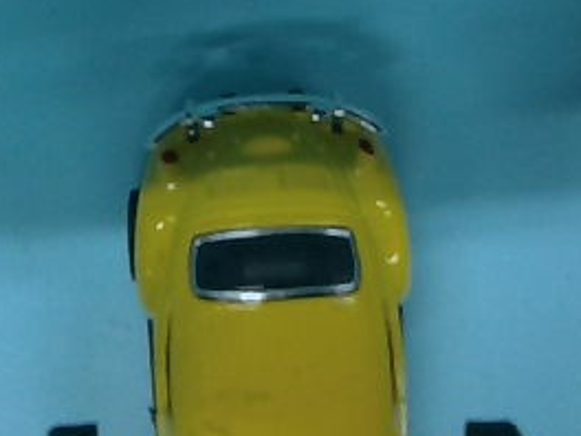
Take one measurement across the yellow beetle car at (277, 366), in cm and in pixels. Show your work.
True span ≈ 4.0 cm
Opposite edges: (152, 372), (402, 362)
Span in the image = √((402 - 152)² + (372 - 362)²) = 250 px
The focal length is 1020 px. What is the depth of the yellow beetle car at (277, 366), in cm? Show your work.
Depth = focal length · true span / span in the image = 1020 · 4.0 / 250 = 16.3 cm
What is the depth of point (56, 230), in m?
0.191
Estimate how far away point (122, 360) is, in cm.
19.5
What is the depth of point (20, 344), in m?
0.195
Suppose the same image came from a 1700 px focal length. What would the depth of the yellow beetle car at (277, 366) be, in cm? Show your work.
Depth = focal length · true span / span in the image = 1700 · 4.0 / 250 = 27.2 cm
